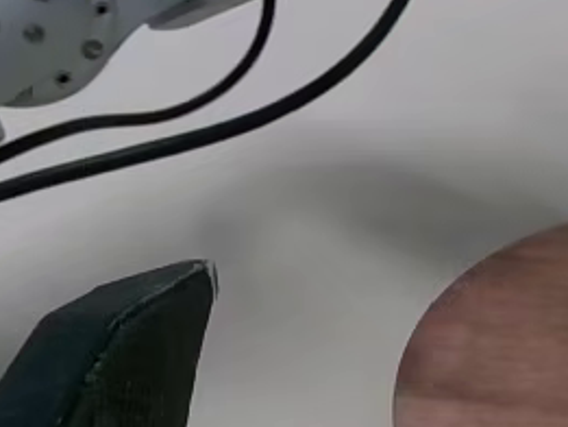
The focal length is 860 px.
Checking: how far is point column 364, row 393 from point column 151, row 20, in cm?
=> Close to 13.4 centimeters.
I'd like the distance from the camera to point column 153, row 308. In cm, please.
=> Somewhere near 8.4 centimeters.
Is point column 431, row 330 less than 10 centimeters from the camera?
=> no
